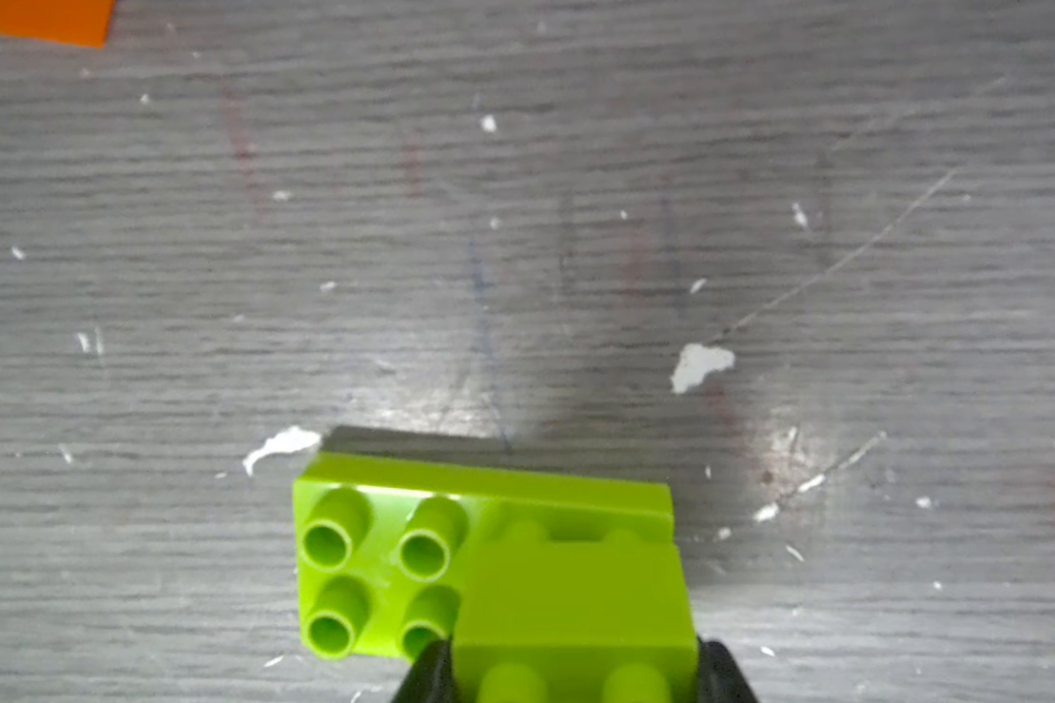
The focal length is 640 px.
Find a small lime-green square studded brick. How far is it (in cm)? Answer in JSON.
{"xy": [573, 630], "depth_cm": 8.1}
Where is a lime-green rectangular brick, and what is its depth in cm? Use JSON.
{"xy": [395, 523], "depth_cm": 10.3}
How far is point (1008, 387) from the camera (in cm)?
10.1
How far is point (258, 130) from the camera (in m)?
0.098
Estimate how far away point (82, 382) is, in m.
0.112
